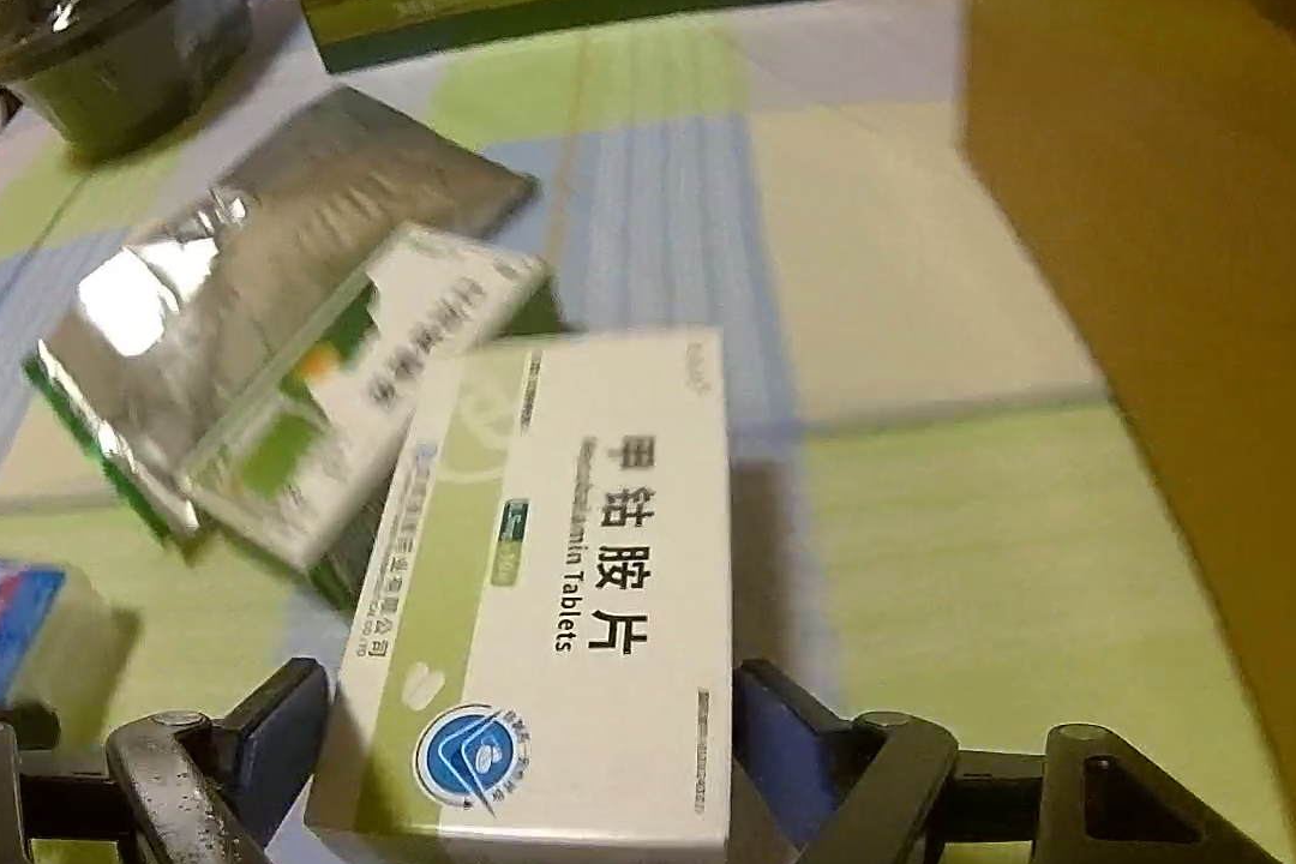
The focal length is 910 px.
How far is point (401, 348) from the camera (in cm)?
25.2
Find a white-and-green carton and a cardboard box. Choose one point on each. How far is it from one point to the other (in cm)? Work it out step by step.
White-and-green carton: pixel (534, 678), depth ~ 12.9 cm
Cardboard box: pixel (1228, 114), depth ~ 13.3 cm
Offset across the image ~ 17.6 cm
Depth offset = 13.3 - 12.9 = 0.4 cm
Distance = sqrt(offset across the image**2 + depth offset**2) = sqrt(17.6**2 + 0.4**2) = 17.6 cm
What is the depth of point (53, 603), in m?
0.216
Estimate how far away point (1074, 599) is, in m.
0.191
